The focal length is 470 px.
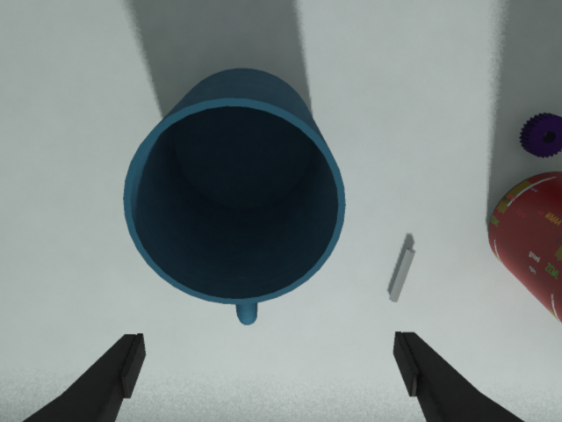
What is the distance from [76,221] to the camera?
31.1cm

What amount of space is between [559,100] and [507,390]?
0.23 metres

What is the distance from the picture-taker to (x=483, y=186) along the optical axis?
314 millimetres

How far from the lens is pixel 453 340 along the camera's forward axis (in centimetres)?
36.1

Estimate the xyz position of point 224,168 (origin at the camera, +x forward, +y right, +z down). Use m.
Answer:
(0.297, -0.036, -0.027)

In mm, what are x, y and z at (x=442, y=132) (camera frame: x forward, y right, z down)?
(298, 101, -49)

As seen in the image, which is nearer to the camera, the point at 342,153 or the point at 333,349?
the point at 342,153

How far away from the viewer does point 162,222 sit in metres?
0.23

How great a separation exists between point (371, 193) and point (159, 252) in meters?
0.16

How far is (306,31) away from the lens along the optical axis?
0.27 metres

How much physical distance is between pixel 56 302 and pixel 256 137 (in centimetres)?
19.1

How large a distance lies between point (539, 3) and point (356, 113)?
4.60 inches

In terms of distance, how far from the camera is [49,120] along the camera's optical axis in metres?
0.28

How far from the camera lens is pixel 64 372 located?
1.175 ft

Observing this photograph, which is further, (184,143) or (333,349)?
(333,349)

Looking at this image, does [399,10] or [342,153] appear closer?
[399,10]

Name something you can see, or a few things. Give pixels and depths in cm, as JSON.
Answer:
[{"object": "gear", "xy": [551, 138], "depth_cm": 29.6}, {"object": "mug", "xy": [235, 192], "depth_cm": 30.4}]

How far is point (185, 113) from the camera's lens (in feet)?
0.58
